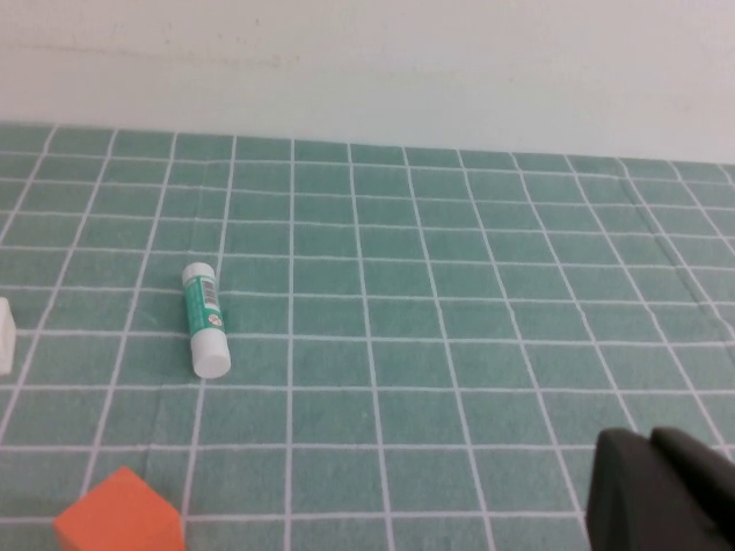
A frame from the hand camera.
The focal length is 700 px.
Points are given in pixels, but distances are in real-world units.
- point column 257, row 292 to point column 681, row 321 dist: 29.2 cm
- far object point column 211, row 270 vs point column 37, row 178: Point column 37, row 178
- viewer distance to point column 638, row 299: 50.5 cm
- point column 257, row 292 depth estimate: 46.4 cm
- deeper of point column 208, row 34 and point column 681, row 321: Point column 208, row 34
- sensor-to-point column 611, row 283 distance: 51.7 cm
